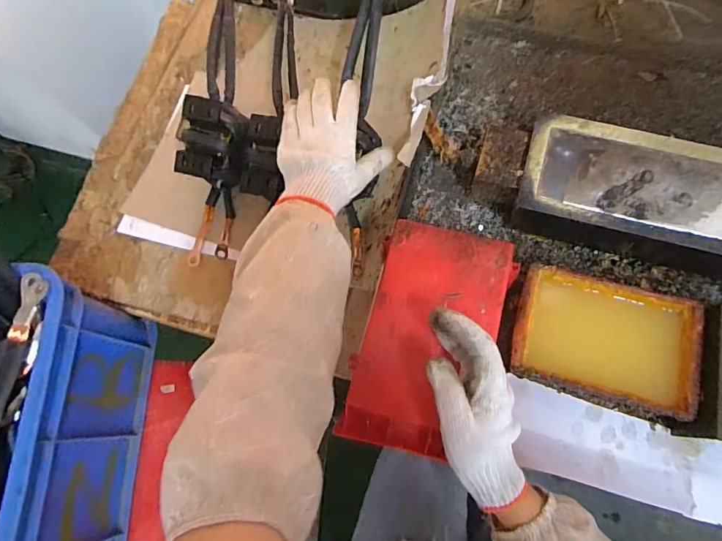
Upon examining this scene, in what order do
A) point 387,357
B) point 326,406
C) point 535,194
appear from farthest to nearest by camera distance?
point 535,194
point 387,357
point 326,406

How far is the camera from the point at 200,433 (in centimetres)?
28.2

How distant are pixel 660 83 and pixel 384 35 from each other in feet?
1.387

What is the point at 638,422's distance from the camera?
484 millimetres

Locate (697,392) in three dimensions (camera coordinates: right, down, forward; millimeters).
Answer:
(355, 130, 428)

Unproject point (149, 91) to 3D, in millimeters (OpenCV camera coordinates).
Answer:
(-325, -279, 725)

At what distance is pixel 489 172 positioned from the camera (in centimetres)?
53.2

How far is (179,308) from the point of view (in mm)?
633

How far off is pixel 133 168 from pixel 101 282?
177 mm

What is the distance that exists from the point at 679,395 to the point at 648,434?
0.068 metres

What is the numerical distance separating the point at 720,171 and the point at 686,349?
0.222m

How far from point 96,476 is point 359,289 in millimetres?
390

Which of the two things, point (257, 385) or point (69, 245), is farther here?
point (69, 245)

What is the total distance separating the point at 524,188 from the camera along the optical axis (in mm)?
510

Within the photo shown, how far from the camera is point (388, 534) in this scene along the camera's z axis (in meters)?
0.491

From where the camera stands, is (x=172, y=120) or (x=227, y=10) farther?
(x=172, y=120)

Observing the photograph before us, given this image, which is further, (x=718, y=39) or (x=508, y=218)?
(x=718, y=39)

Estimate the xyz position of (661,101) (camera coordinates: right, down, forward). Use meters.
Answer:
(0.438, -0.246, 0.595)

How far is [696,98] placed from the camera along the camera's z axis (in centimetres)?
60.1

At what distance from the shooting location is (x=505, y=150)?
53.9cm

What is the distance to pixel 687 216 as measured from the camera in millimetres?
473

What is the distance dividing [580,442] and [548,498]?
15.4 cm

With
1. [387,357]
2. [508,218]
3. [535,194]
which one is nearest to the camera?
[387,357]
